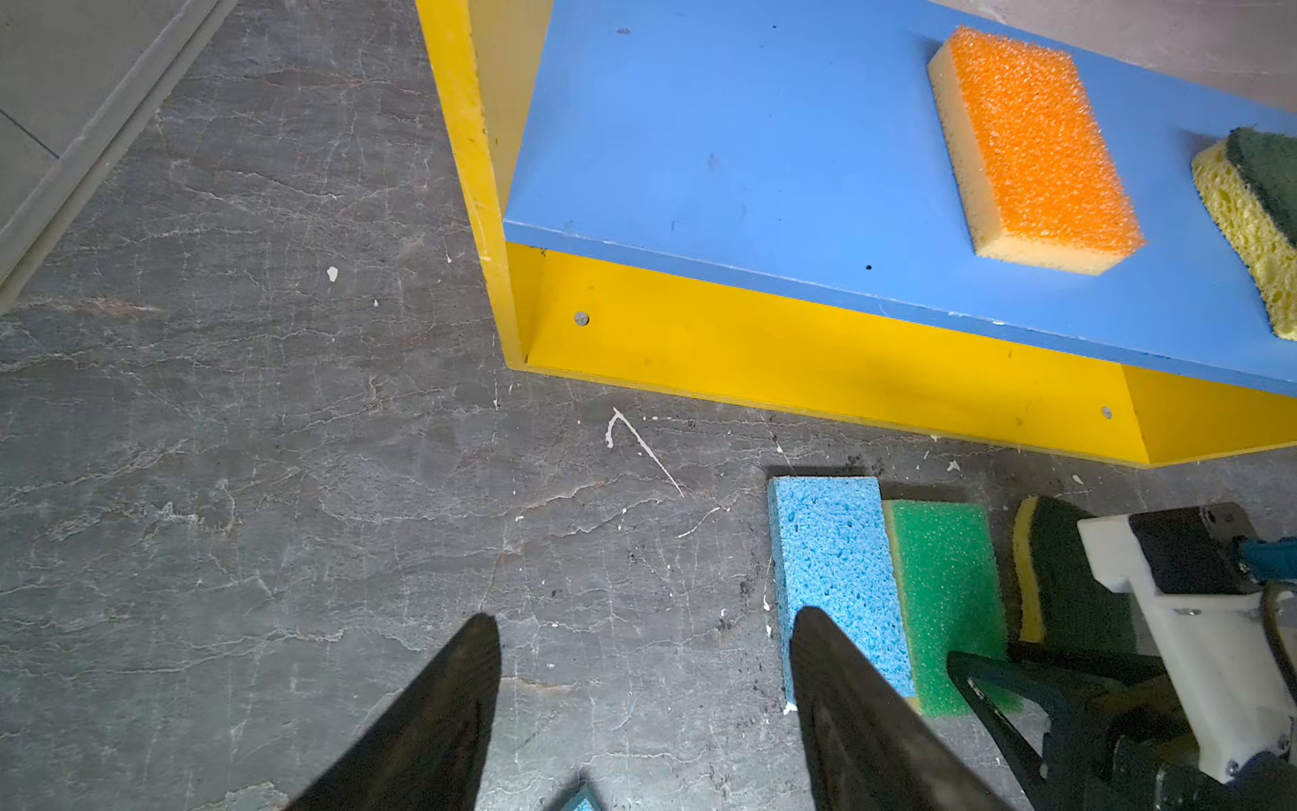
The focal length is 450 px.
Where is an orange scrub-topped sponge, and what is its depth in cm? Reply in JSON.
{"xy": [1047, 204], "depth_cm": 19.7}
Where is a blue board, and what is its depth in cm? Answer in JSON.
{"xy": [736, 144], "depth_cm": 20.1}
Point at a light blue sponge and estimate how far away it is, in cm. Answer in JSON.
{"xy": [831, 547], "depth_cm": 28.5}
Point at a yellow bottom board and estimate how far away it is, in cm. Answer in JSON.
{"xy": [681, 336], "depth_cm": 31.6}
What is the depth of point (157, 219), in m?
0.286
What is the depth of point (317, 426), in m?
0.266
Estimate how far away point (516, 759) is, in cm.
23.1
